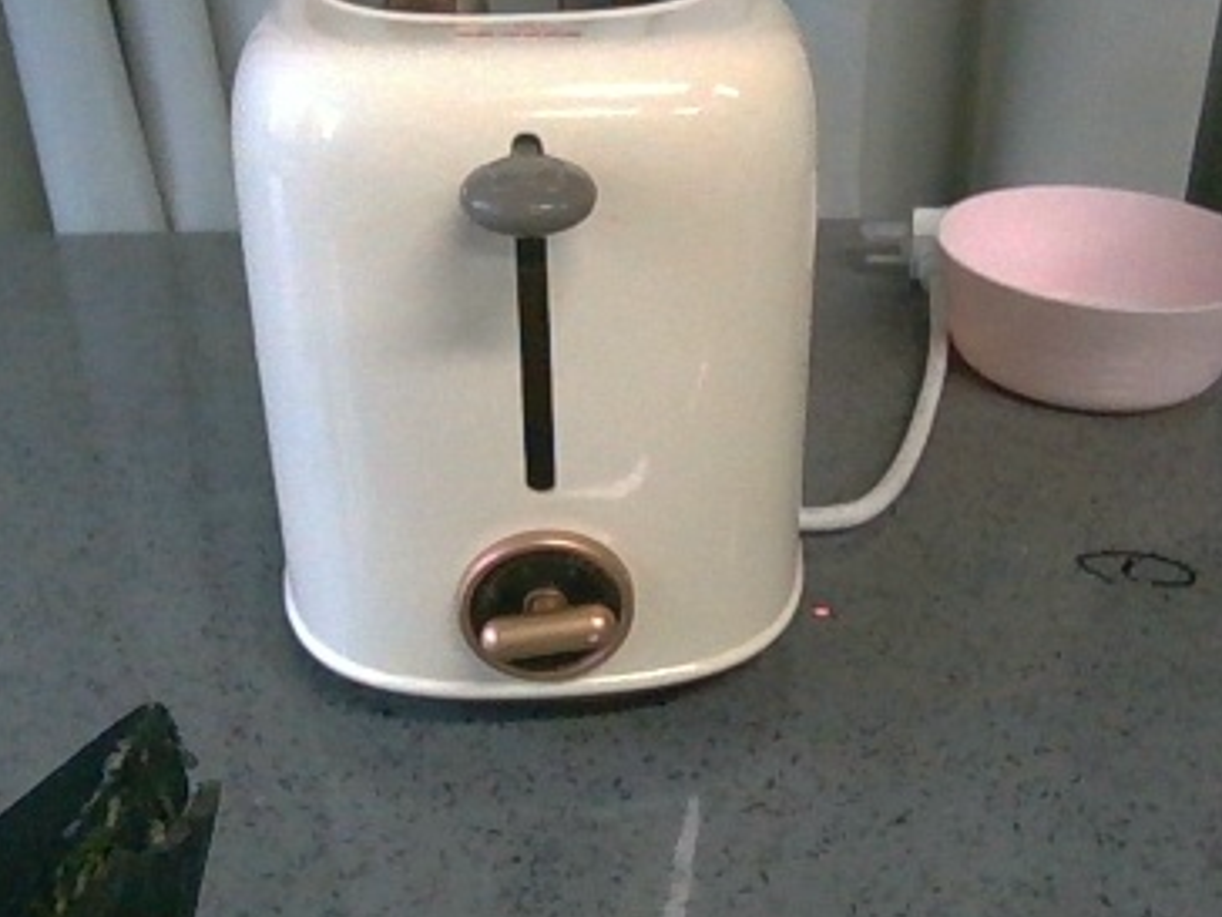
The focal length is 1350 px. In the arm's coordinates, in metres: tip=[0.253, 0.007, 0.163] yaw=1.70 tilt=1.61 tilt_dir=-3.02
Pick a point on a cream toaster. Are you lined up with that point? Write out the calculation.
Cream toaster: pixel (518, 351)
Spot straight below the gripper: below the picture
Error right in the picture: about -0.024 m
Error up in the picture: about 0.162 m
Picture right, in the arm's axes = (cos(yaw), sin(yaw)) = (cos(1.70), sin(1.70)) = (-0.129, 0.992)
Picture up, in the arm's axes = (-sin(yaw), cos(yaw)) = (-0.992, -0.129)
Move = error right * picture right + error up * picture up = -0.024 * (-0.129, 0.992) + 0.162 * (-0.992, -0.129) = (-0.158, -0.045) m
Goal = tip + move = (0.253, 0.007) + (-0.158, -0.045) = (0.095, -0.038) m
Distance to move = sqrt((-0.158)^2 + (-0.045)^2) = 0.164 m
Lined up (within 0.02 m)? 0.164 >= 0.02, so no
